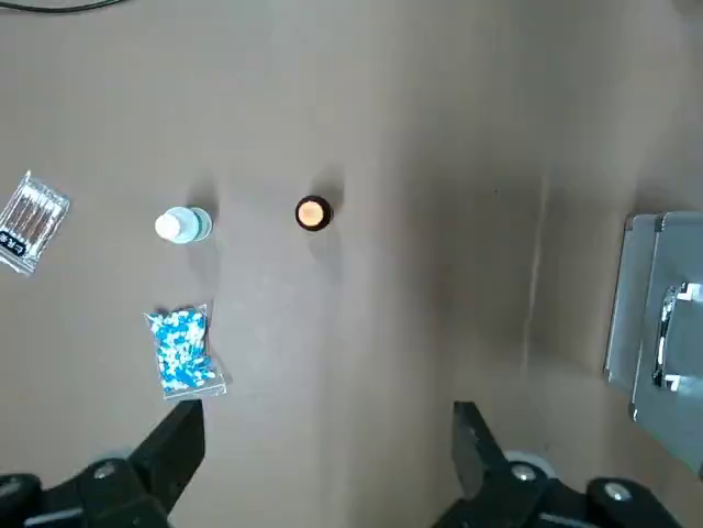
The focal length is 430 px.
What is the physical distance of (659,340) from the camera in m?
0.413

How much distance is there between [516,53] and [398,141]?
19.9cm

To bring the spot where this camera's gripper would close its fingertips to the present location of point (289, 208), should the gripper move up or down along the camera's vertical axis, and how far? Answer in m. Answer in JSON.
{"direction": "up", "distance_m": 0.137}

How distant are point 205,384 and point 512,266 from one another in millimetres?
477

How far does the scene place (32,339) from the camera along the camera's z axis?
61.5 centimetres

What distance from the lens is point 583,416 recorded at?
0.643 metres

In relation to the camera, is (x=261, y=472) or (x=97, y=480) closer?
(x=97, y=480)

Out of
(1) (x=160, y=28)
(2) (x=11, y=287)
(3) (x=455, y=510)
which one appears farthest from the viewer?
(2) (x=11, y=287)

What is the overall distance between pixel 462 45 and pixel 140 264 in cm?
54.1

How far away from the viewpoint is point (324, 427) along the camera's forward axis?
0.639 meters

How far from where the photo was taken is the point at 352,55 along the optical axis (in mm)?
572

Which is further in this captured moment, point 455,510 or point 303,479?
point 303,479

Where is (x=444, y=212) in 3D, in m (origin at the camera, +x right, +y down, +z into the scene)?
(0.128, -0.081, 0.601)

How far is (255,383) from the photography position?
629 mm

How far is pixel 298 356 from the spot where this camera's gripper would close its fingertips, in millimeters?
481

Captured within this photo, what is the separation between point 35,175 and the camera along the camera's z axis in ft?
1.921

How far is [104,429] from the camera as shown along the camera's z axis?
63.4cm

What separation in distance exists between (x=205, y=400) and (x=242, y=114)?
16.33 inches

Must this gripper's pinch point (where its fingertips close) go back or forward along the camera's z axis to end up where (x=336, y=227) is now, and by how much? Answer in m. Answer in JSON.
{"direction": "forward", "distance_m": 0.446}

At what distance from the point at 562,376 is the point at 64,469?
2.512ft

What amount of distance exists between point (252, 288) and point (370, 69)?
13.54 inches

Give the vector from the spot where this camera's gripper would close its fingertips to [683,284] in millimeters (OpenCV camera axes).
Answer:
(336, -37, 263)

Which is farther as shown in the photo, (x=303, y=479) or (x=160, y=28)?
(x=303, y=479)

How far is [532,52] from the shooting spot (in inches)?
22.65

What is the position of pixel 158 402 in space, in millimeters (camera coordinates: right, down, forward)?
(-290, 196, 630)

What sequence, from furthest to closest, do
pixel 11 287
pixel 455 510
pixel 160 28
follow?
pixel 11 287
pixel 160 28
pixel 455 510

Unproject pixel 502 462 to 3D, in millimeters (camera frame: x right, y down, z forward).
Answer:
(37, 47, 104)
